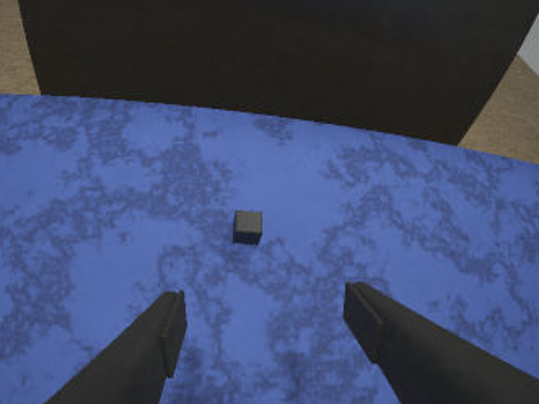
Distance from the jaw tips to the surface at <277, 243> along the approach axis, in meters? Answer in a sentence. The surface at <277, 243> lies ahead of the gripper tips, along the gripper axis, by 0.187 m.
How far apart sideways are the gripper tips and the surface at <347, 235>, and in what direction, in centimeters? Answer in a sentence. The side-to-side move that centers the gripper on the surface at <347, 235> is 10.5 cm right.
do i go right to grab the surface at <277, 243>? Yes.
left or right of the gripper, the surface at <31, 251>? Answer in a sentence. With the gripper as reference, the surface at <31, 251> sits to the left.
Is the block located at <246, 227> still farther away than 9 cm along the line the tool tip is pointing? Yes.
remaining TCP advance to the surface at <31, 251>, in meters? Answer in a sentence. Along the gripper's pointing direction, the surface at <31, 251> lies ahead of the fingertips by 0.140 m.
